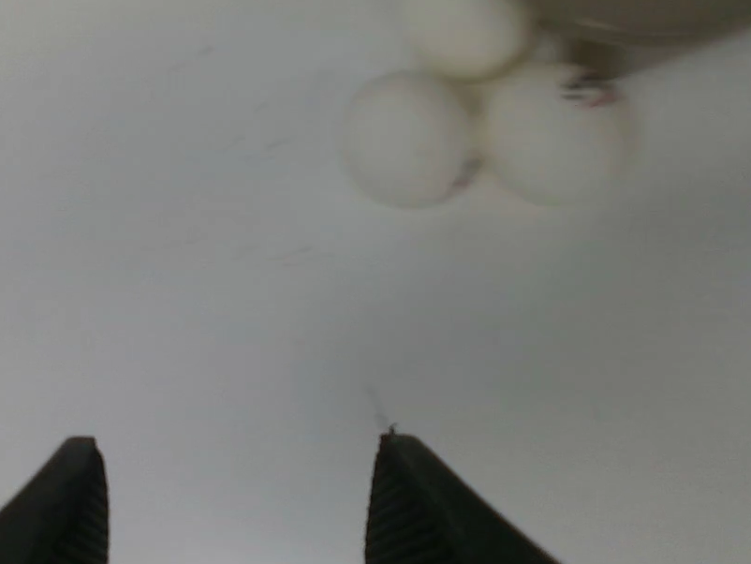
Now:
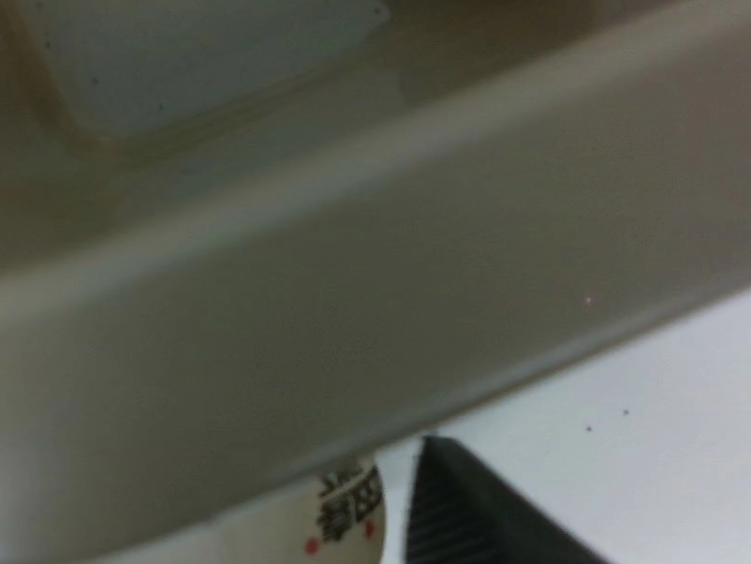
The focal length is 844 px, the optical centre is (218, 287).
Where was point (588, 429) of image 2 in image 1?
out of view
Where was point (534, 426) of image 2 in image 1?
out of view
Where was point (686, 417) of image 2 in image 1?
out of view
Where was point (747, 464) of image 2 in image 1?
out of view
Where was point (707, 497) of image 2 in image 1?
out of view
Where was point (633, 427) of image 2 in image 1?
out of view
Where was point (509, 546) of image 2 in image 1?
on the gripper
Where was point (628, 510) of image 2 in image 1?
out of view
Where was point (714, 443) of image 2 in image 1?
out of view
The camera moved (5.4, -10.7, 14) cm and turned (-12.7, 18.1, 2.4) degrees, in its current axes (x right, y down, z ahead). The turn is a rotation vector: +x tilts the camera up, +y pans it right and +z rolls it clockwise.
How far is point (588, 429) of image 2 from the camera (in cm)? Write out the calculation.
Match in image 1: out of view, so can't triangulate
Depth by eye ≈ 13.3 cm
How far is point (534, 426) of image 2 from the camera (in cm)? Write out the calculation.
Match in image 1: out of view, so can't triangulate
Depth by eye ≈ 13.2 cm
